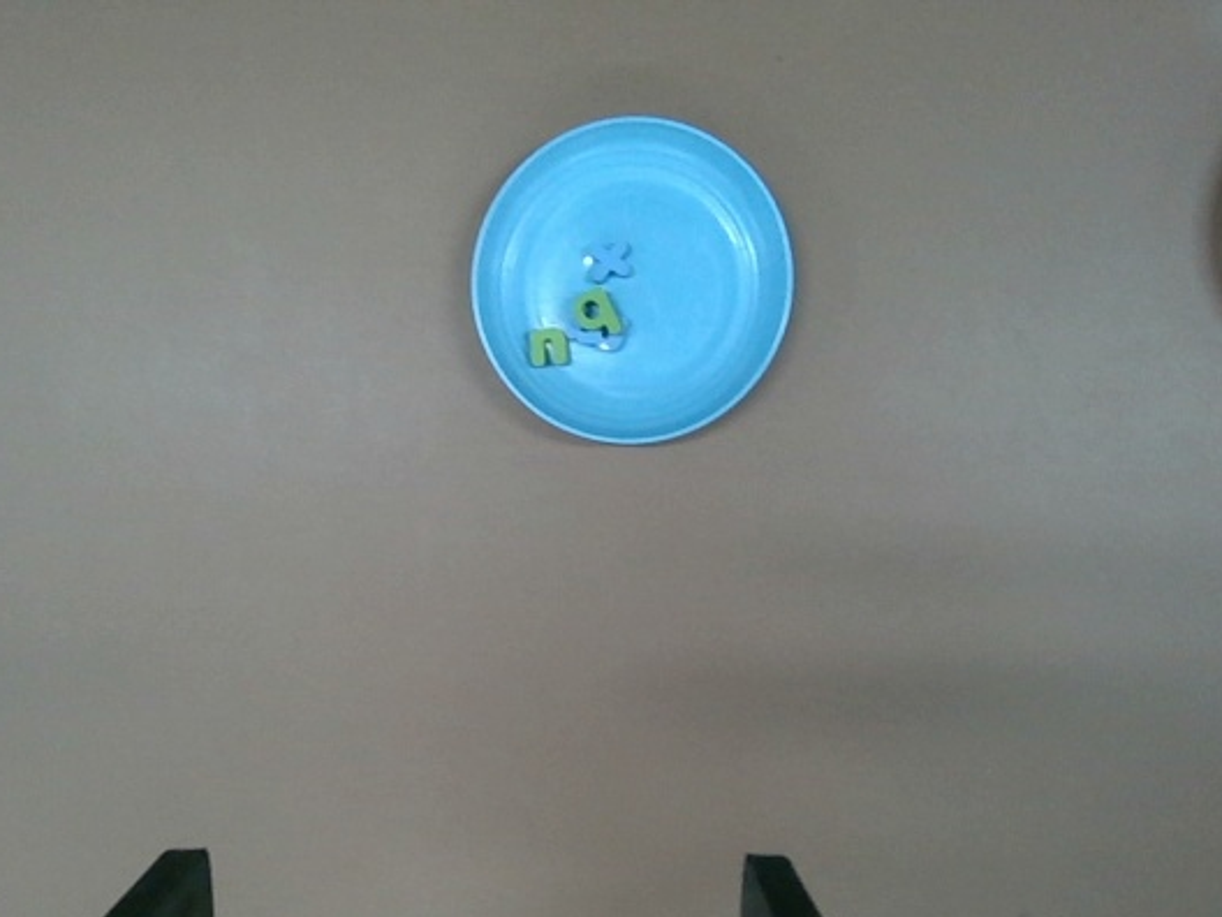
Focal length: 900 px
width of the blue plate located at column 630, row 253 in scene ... 20 centimetres
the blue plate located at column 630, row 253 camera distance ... 58 centimetres
